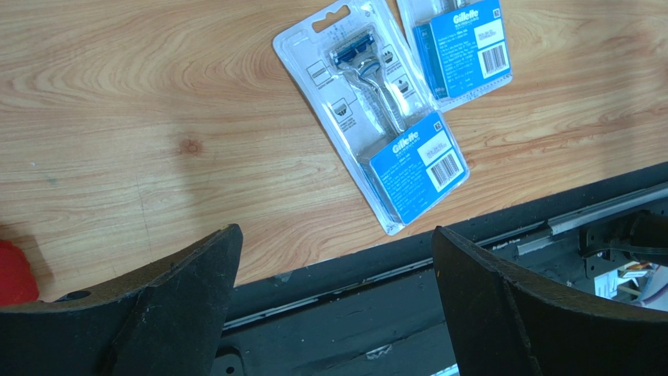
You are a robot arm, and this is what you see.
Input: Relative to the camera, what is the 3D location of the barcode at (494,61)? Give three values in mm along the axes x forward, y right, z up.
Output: 312, 145, 120
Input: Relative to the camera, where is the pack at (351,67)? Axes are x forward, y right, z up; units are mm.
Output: 267, 10, 98
